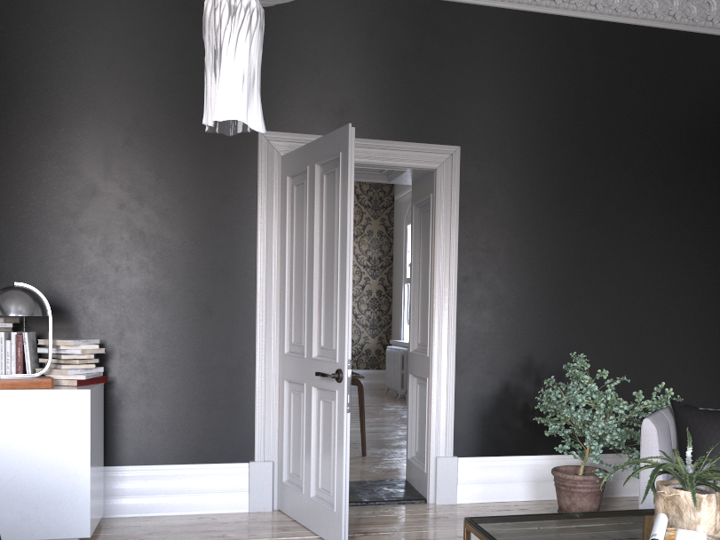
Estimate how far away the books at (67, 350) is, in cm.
474.9
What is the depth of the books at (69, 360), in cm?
475.2
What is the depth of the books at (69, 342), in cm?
472.5
